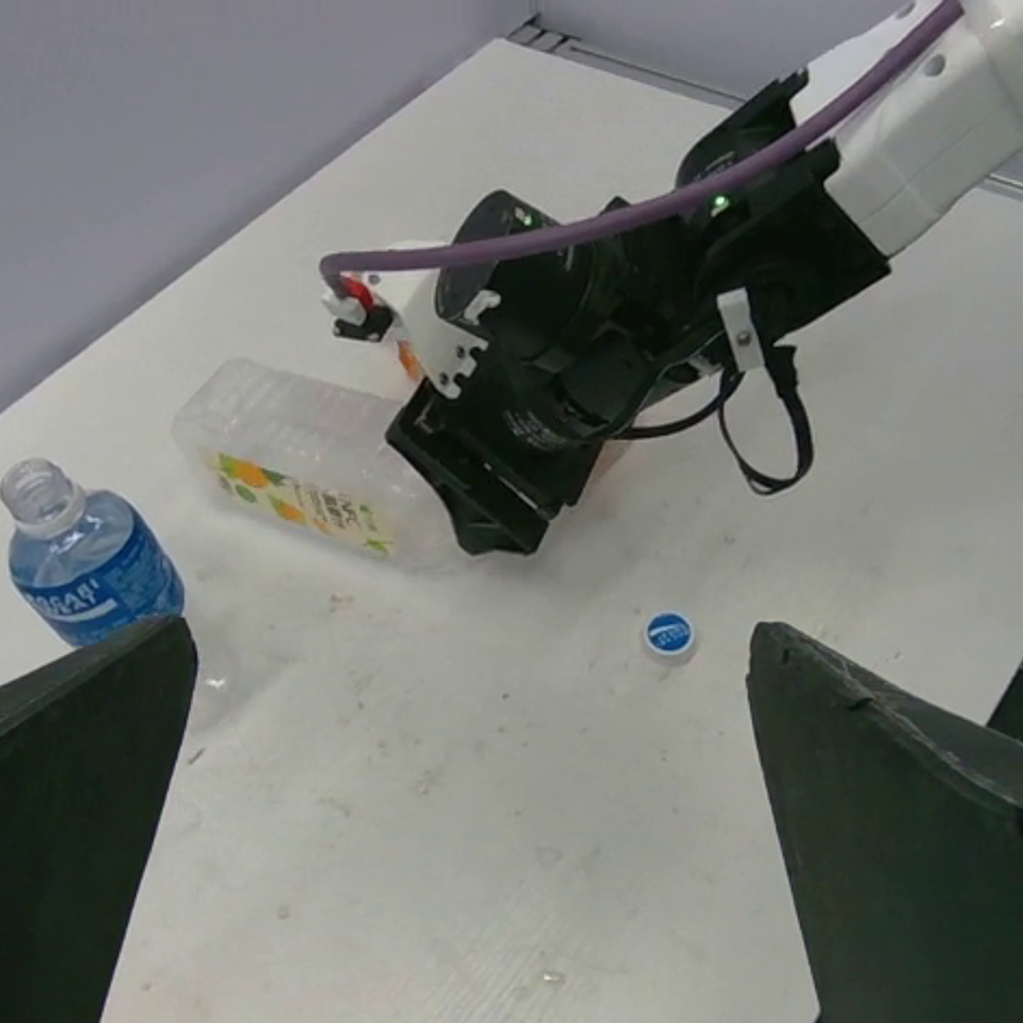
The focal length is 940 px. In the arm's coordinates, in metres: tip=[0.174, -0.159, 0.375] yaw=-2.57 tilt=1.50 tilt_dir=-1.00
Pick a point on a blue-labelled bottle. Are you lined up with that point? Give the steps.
Blue-labelled bottle: pixel (94, 573)
Spot straight below the gripper: (562, 1007)
Error right in the picture ≈ -0.205 m
Error up in the picture ≈ 0.159 m
Picture right, in the arm's axes = (cos(yaw), sin(yaw)) = (cos(-2.57), sin(-2.57)) = (-0.841, -0.541)
Picture up, in the arm's axes = (-sin(yaw), cos(yaw)) = (0.541, -0.841)
Move = error right × picture right + error up × picture up = -0.205 × (-0.841, -0.541) + 0.159 × (0.541, -0.841) = (0.258, -0.023) m
Target = tip + move = (0.174, -0.159) + (0.258, -0.023) = (0.432, -0.182) m
Length of the move = √(0.258² + (-0.023)²) = 0.259 m
Lined up (within 0.02 m)? 0.259 ≥ 0.02, so no
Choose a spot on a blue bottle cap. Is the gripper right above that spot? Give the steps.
Blue bottle cap: pixel (668, 627)
Spot straight below the gripper: (562, 1007)
Error right in the picture ≈ 0.068 m
Error up in the picture ≈ 0.196 m
Picture right, in the arm's axes = (cos(yaw), sin(yaw)) = (cos(-2.57), sin(-2.57)) = (-0.841, -0.541)
Picture up, in the arm's axes = (-sin(yaw), cos(yaw)) = (0.541, -0.841)
Move = error right × picture right + error up × picture up = 0.068 × (-0.841, -0.541) + 0.196 × (0.541, -0.841) = (0.049, -0.202) m
Target = tip + move = (0.174, -0.159) + (0.049, -0.202) = (0.223, -0.361) m
Length of the move = √(0.049² + (-0.202)²) = 0.208 m
Lined up (within 0.02 m)? 0.208 ≥ 0.02, so no
